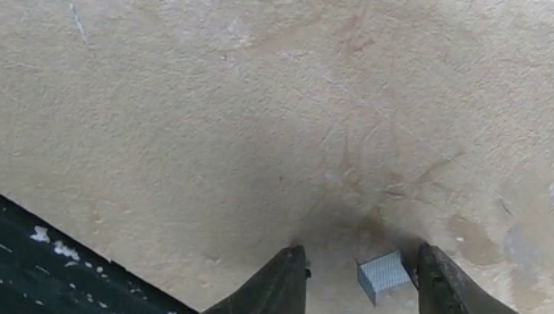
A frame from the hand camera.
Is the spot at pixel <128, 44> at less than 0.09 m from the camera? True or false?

False

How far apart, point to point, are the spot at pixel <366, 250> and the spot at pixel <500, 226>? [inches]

1.4 in

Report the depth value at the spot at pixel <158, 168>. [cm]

14.4 cm

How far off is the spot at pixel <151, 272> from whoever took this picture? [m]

0.159 m

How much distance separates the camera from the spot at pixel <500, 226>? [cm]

13.9 cm

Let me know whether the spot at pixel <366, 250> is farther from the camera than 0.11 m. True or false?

True

